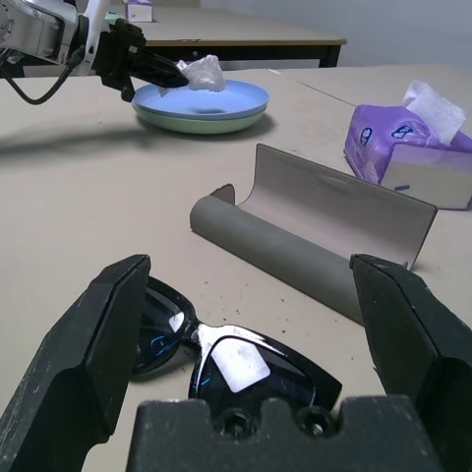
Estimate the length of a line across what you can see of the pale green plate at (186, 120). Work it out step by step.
True size ~ 14.2 cm
Edge pixels: (142, 118), (253, 123)
Size in pixels = sqrt((253 - 142)**2 + (123 - 118)**2) = 111 px
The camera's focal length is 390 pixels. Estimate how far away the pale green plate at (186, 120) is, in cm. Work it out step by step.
Depth = focal length * true size / size in pixels = 390 * 14.2 / 111 = 49.9 cm
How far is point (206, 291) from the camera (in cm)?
25.1
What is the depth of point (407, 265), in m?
0.284
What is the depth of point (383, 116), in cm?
39.5
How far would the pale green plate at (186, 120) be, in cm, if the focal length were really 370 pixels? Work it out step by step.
Depth = focal length * true size / size in pixels = 370 * 14.2 / 111 = 47.3 cm
